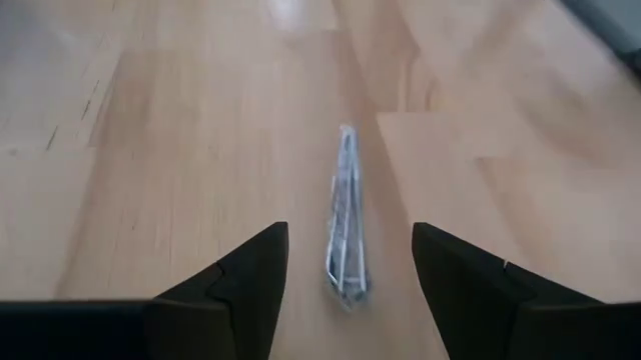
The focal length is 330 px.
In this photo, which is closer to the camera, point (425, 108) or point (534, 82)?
point (425, 108)

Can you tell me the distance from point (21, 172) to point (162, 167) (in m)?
0.059

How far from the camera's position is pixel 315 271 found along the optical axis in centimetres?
13.1

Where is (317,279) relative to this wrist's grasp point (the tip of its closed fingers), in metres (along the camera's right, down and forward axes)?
(-0.012, 0.019, 0.020)

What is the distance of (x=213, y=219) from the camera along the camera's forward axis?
13.8 cm

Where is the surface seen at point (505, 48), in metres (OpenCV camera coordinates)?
(0.133, -0.099, 0.235)

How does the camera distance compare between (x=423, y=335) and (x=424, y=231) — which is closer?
(x=424, y=231)

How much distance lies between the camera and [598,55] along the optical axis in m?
0.244

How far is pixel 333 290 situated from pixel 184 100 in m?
0.126

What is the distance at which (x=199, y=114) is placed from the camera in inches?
6.70

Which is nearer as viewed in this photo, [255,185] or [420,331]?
[420,331]

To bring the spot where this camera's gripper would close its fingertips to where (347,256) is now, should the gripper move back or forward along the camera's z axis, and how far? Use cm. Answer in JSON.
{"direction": "forward", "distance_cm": 2.2}

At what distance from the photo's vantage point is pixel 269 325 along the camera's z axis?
8.5 cm

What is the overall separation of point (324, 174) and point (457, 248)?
85 mm

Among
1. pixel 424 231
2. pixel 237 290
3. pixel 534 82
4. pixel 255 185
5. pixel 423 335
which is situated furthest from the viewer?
pixel 534 82

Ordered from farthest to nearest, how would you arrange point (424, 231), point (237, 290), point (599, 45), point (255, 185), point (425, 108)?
point (599, 45)
point (425, 108)
point (255, 185)
point (424, 231)
point (237, 290)

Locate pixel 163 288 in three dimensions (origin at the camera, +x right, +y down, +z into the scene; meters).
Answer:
(-0.060, 0.040, 0.121)

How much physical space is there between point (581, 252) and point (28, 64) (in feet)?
0.983

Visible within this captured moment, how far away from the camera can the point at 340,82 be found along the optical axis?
0.641 ft

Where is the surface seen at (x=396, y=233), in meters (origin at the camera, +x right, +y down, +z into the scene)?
(0.032, 0.022, 0.144)

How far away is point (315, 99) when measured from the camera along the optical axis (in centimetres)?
18.5

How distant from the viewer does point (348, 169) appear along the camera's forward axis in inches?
6.09

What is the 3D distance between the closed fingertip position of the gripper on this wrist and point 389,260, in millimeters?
35

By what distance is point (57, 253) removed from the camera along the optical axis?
0.124 metres

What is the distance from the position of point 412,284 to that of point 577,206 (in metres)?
0.102

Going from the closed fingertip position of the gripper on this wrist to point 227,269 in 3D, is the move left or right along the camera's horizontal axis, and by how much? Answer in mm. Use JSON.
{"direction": "left", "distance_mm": 31}

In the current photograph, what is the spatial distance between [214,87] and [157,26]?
2.76 inches
